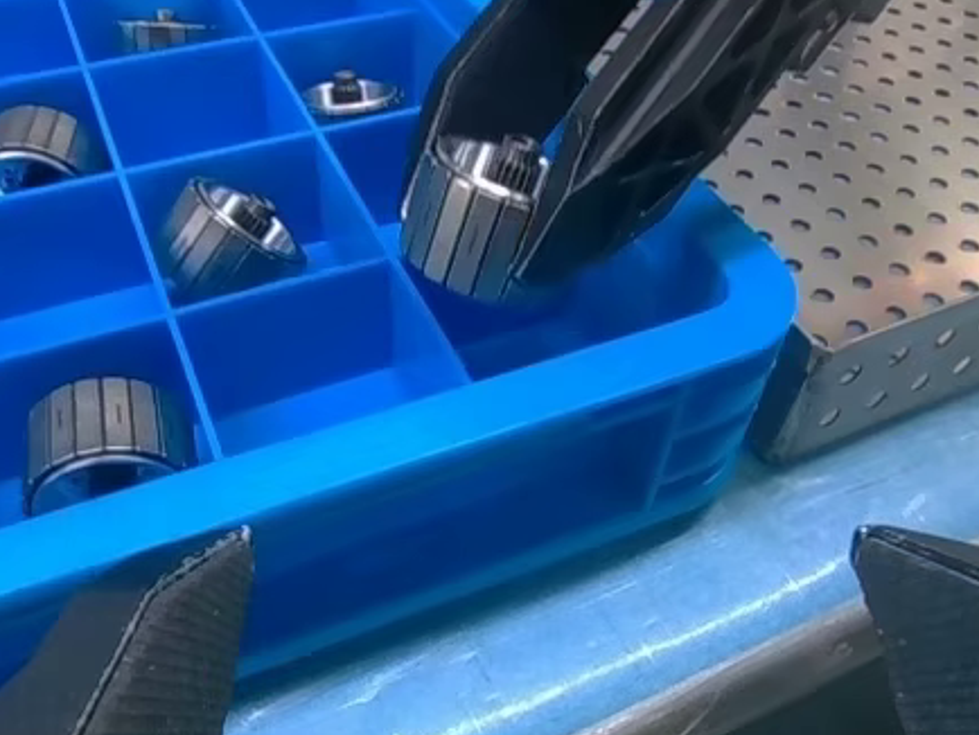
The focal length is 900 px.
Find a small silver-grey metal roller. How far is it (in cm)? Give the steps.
Pixel: (107, 436)
Edge pixels: (28, 457), (181, 410)
Size in the image = sqrt((181 - 28)^2 + (457 - 410)^2) = 160 px
Actual size: about 3.1 cm
Depth = focal length * actual size / size in the image = 900 * 3.1 / 160 = 17.4 cm
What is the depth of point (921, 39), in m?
0.367
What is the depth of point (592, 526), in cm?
19.1
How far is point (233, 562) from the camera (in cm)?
9.9
